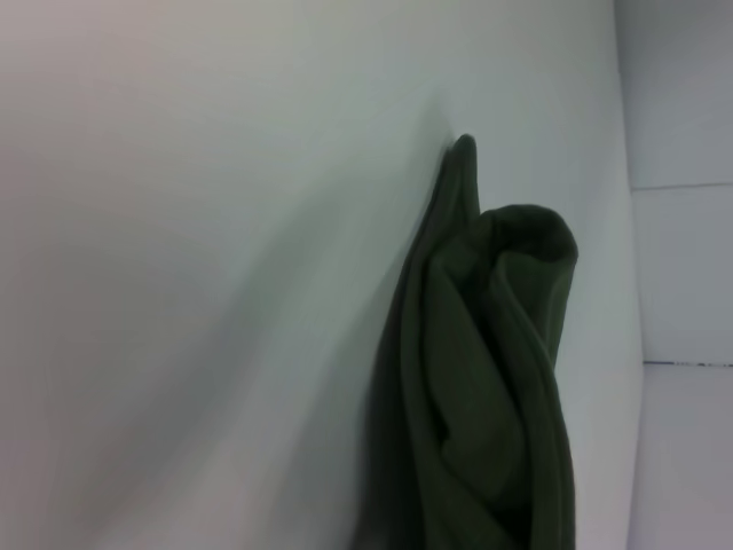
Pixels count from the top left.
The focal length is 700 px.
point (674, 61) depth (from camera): 89.2 cm.
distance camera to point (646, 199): 103.6 cm.
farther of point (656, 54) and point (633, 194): Point (633, 194).
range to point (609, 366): 82.5 cm.
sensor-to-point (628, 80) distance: 92.8 cm.
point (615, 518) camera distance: 86.3 cm.
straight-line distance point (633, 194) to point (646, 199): 2.0 cm.
